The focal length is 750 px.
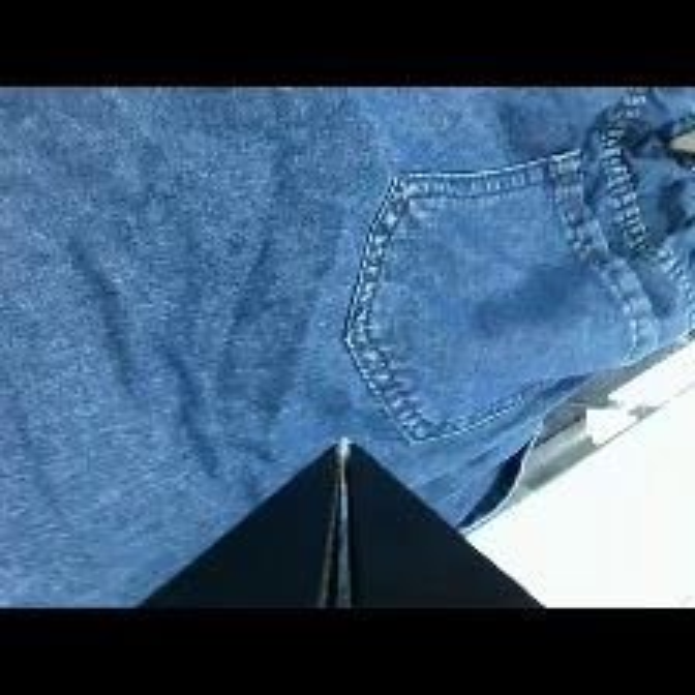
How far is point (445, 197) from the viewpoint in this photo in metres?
0.316

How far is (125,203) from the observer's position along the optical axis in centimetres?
26.6

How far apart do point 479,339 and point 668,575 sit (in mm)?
251

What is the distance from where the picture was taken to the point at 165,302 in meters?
0.276

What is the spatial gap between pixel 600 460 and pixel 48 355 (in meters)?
0.315

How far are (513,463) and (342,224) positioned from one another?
17.7 cm

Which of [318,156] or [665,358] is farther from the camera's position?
[665,358]

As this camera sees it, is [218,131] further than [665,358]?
No

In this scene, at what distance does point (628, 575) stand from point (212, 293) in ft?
1.064

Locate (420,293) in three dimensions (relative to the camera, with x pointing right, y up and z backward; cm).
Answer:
(4.1, 2.8, -31.6)

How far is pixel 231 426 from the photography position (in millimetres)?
290

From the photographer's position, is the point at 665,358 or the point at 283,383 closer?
the point at 283,383

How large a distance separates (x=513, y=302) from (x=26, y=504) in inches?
8.67

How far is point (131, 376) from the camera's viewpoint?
274 millimetres

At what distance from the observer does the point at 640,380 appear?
44.2 cm

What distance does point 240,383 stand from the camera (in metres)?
0.288

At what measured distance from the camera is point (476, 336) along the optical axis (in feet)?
1.077

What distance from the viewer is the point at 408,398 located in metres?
0.314

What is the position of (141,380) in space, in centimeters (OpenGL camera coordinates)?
(-6.7, -0.8, -27.5)

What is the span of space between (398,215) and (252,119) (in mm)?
70

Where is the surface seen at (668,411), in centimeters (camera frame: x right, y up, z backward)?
(21.2, -3.2, -45.8)
